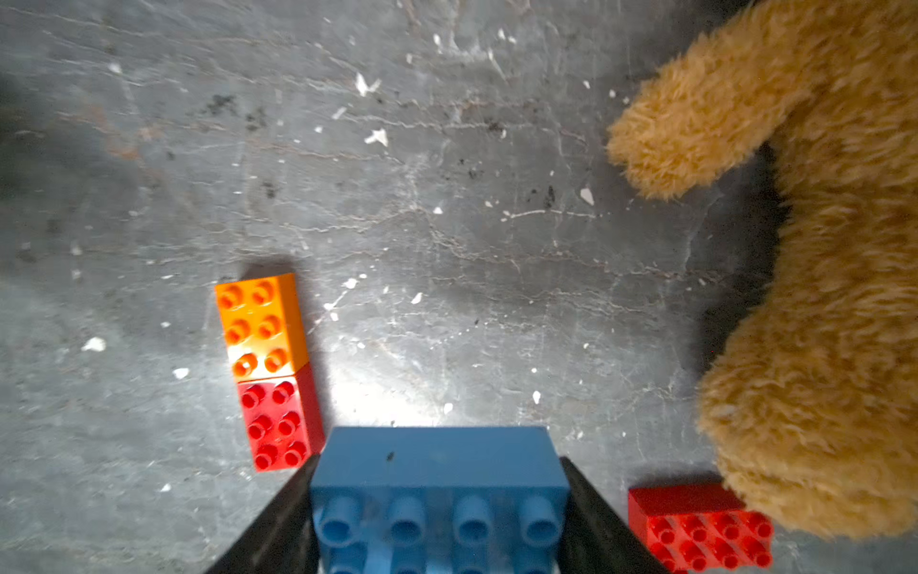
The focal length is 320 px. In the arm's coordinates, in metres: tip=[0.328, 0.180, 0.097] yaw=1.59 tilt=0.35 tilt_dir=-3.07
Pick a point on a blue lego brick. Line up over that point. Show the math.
Blue lego brick: at (437, 501)
Spot straight below the gripper: (445, 471)
Gap right in the picture ~ -0.002 m
Gap up in the picture ~ 0.007 m (as if seen from straight overhead; perspective puts the point's pixel below the landing spot)
Picture right, in the arm's axes = (cos(yaw), sin(yaw)) = (cos(1.59), sin(1.59)) = (-0.019, 1.000)
Picture up, in the arm's axes = (-sin(yaw), cos(yaw)) = (-1.000, -0.019)
Move = gap right * picture right + gap up * picture up = -0.002 * (-0.019, 1.000) + 0.007 * (-1.000, -0.019) = (-0.007, -0.002) m
Goal = tip + move = (0.328, 0.180) + (-0.007, -0.002) = (0.321, 0.178) m
Distance to move = sqrt((-0.007)**2 + (-0.002)**2) = 0.007 m
Lined up already (within 0.02 m)? 0.007 < 0.02, so yes
